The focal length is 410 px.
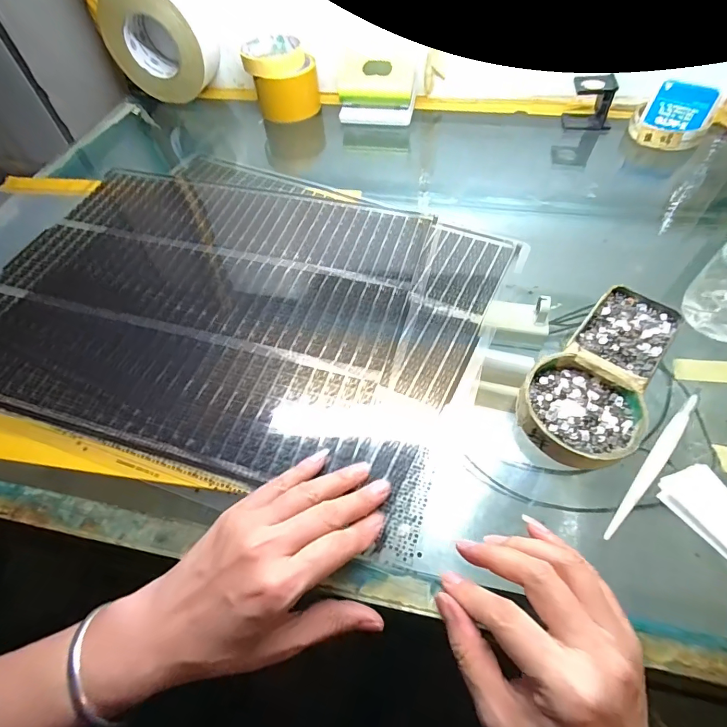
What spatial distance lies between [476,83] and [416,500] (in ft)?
1.985

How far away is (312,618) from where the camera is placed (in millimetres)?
235

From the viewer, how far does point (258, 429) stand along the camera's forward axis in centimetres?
40.3

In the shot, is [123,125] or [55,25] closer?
[123,125]

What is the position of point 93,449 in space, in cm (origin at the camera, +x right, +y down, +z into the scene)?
(-20.5, 6.6, 30.8)

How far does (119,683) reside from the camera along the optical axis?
0.201 metres

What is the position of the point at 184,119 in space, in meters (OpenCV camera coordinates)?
(-0.308, -0.420, 0.699)

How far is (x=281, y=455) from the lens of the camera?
0.973 feet

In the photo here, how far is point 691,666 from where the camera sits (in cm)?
22.3

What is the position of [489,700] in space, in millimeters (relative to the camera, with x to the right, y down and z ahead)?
(63, 168, 203)

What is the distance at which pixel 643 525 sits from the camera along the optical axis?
0.395 metres

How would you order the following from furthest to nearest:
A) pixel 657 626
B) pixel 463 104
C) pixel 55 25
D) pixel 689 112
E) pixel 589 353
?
pixel 55 25, pixel 463 104, pixel 689 112, pixel 589 353, pixel 657 626

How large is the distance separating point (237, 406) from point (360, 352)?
6.16 inches

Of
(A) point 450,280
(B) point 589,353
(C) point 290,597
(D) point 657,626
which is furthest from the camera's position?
(A) point 450,280

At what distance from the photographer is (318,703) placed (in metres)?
0.394

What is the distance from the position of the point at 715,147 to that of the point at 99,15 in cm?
85.1

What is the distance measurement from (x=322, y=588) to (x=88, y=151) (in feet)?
2.239

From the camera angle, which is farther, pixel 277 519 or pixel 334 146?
pixel 334 146

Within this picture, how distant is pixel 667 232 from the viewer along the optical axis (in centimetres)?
65.7

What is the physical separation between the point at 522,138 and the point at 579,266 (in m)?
0.215

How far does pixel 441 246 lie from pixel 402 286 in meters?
0.069

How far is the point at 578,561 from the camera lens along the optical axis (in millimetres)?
218

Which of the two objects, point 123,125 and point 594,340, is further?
point 123,125
